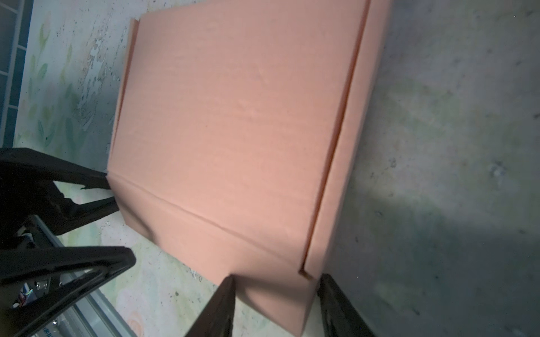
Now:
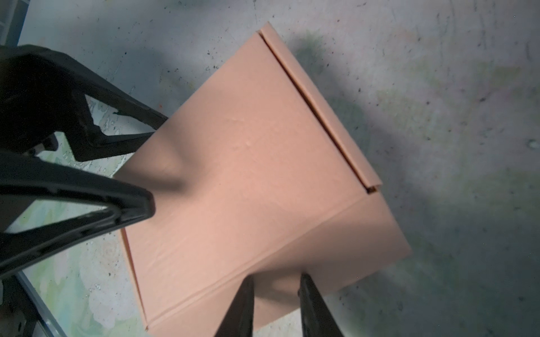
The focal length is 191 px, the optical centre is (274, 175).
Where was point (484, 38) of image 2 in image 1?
out of view
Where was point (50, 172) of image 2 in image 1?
moved
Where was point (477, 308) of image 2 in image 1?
[483, 142]
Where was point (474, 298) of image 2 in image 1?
[480, 132]
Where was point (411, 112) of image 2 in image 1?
out of view
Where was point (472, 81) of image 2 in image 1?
out of view
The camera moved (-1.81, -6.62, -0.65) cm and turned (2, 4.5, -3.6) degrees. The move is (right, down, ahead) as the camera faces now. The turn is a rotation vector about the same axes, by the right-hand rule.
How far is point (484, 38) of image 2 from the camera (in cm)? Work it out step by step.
Same point in image 1: out of view, so can't triangulate
Depth ≈ 10.3 cm
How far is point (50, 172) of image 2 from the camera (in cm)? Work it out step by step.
Same point in image 1: it moved, so can't triangulate
Depth ≈ 6.9 cm
